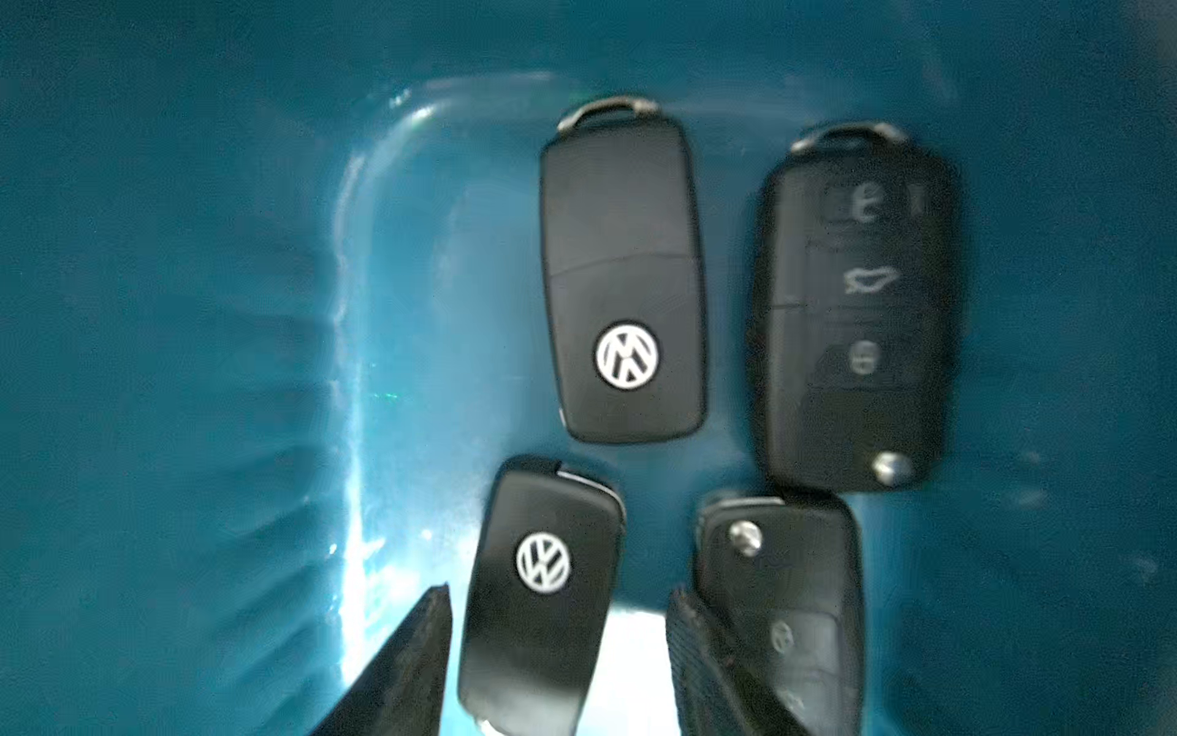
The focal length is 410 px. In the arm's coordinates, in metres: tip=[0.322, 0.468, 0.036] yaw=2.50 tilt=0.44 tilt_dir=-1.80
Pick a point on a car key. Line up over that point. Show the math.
Car key: at (541, 611)
Where the gripper would land: (575, 605)
Offset right in the picture ≈ -0.006 m
Offset up in the picture ≈ 0.002 m
Picture right, in the arm's axes = (cos(yaw), sin(yaw)) = (cos(2.50), sin(2.50)) = (-0.801, 0.598)
Picture up, in the arm's axes = (-sin(yaw), cos(yaw)) = (-0.598, -0.801)
Move = offset right × picture right + offset up × picture up = -0.006 × (-0.801, 0.598) + 0.002 × (-0.598, -0.801) = (0.004, -0.005) m
Target = tip + move = (0.322, 0.468) + (0.004, -0.005) = (0.326, 0.463) m
Distance to move = √(0.004² + (-0.005)²) = 0.006 m
Lined up before moving (within 0.02 m)? 0.006 < 0.02, so yes
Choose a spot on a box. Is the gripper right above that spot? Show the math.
Box: at (192, 319)
Where the gripper would land: (575, 605)
Offset right in the picture ≈ -0.067 m
Offset up in the picture ≈ 0.060 m
Picture right, in the arm's axes = (cos(yaw), sin(yaw)) = (cos(2.50), sin(2.50)) = (-0.801, 0.598)
Picture up, in the arm's axes = (-sin(yaw), cos(yaw)) = (-0.598, -0.801)
Move = offset right × picture right + offset up × picture up = -0.067 × (-0.801, 0.598) + 0.060 × (-0.598, -0.801) = (0.018, -0.088) m
Target = tip + move = (0.322, 0.468) + (0.018, -0.088) = (0.340, 0.380) m
Distance to move = √(0.018² + (-0.088)²) = 0.090 m
Lined up (within 0.02 m)? 0.090 ≥ 0.02, so no
